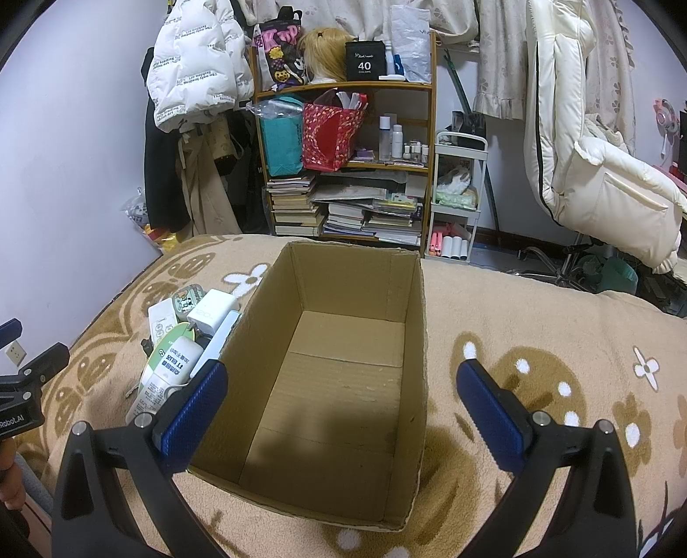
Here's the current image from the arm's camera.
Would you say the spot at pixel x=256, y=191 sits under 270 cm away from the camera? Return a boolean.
True

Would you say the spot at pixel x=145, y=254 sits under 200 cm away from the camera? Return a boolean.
True

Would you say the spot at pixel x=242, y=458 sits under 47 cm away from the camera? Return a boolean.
True

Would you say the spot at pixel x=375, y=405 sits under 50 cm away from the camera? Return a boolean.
True

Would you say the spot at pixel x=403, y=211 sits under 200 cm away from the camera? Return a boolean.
True

